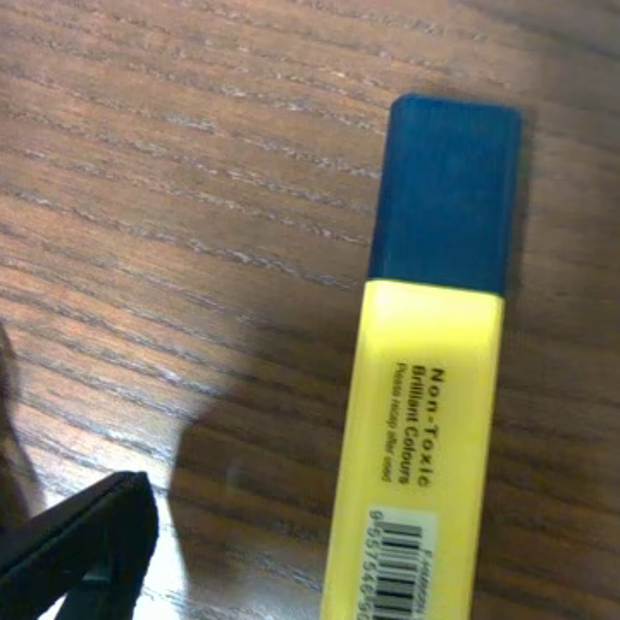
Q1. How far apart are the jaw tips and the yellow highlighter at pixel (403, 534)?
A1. 0.2 inches

